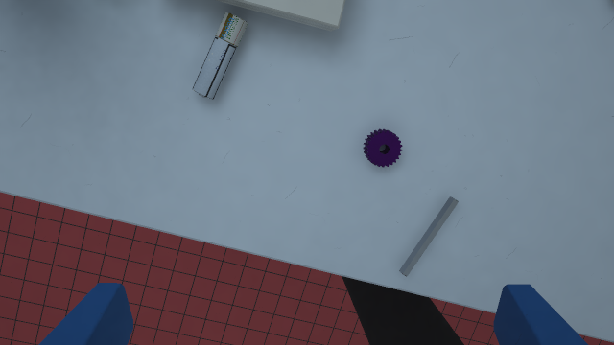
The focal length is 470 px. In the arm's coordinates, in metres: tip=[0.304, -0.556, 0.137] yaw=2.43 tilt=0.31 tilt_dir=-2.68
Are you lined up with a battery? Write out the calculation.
Battery: at (220, 56)
Going straight down, the gripper lands at: (278, 163)
Offset right in the picture ≈ -0.033 m
Offset up in the picture ≈ 0.068 m
Picture right, in the arm's axes = (cos(yaw), sin(yaw)) = (cos(2.43), sin(2.43)) = (-0.757, 0.653)
Picture up, in the arm's axes = (-sin(yaw), cos(yaw)) = (-0.653, -0.757)
Move = offset right × picture right + offset up × picture up = -0.033 × (-0.757, 0.653) + 0.068 × (-0.653, -0.757) = (-0.019, -0.073) m
New position = tip + move = (0.304, -0.556) + (-0.019, -0.073) = (0.285, -0.629) m
Distance to move = √((-0.019)² + (-0.073)²) = 0.075 m
Lined up (within 0.02 m)? 0.075 ≥ 0.02, so no
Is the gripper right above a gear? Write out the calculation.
Gear: at (389, 150)
Going straight down, the gripper lands at: (278, 163)
Offset right in the picture ≈ 0.071 m
Offset up in the picture ≈ 0.007 m
Picture right, in the arm's axes = (cos(yaw), sin(yaw)) = (cos(2.43), sin(2.43)) = (-0.757, 0.653)
Picture up, in the arm's axes = (-sin(yaw), cos(yaw)) = (-0.653, -0.757)
Move = offset right × picture right + offset up × picture up = 0.071 × (-0.757, 0.653) + 0.007 × (-0.653, -0.757) = (-0.058, 0.041) m
New position = tip + move = (0.304, -0.556) + (-0.058, 0.041) = (0.246, -0.515) m
Distance to move = √((-0.058)² + 0.041²) = 0.071 m
Lined up (within 0.02 m)? 0.071 ≥ 0.02, so no
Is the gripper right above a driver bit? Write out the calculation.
Driver bit: at (429, 236)
Going straight down, the gripper lands at: (278, 163)
Offset right in the picture ≈ 0.103 m
Offset up in the picture ≈ -0.054 m
Picture right, in the arm's axes = (cos(yaw), sin(yaw)) = (cos(2.43), sin(2.43)) = (-0.757, 0.653)
Picture up, in the arm's axes = (-sin(yaw), cos(yaw)) = (-0.653, -0.757)
Move = offset right × picture right + offset up × picture up = 0.103 × (-0.757, 0.653) + (-0.054) × (-0.653, -0.757) = (-0.043, 0.108) m
New position = tip + move = (0.304, -0.556) + (-0.043, 0.108) = (0.261, -0.448) m
Distance to move = √((-0.043)² + 0.108²) = 0.116 m
Lined up (within 0.02 m)? 0.116 ≥ 0.02, so no
